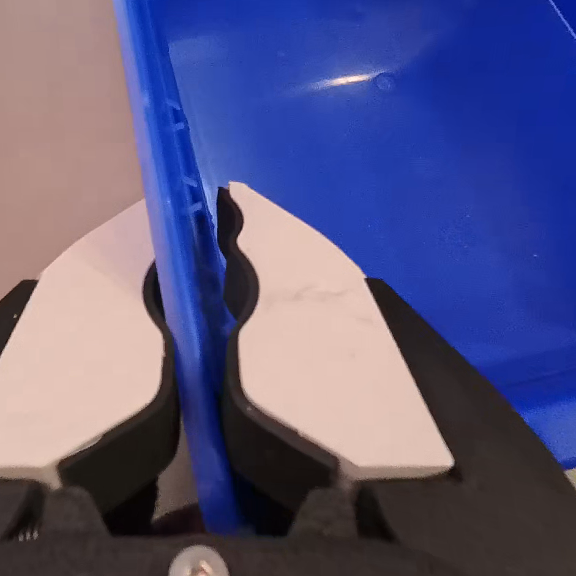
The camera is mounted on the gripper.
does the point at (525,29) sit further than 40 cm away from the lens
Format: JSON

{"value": false}

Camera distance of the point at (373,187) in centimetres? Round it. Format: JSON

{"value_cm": 21}

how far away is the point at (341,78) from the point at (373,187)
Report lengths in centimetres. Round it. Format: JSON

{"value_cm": 6}

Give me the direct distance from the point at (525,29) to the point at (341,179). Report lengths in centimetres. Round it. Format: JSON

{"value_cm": 12}

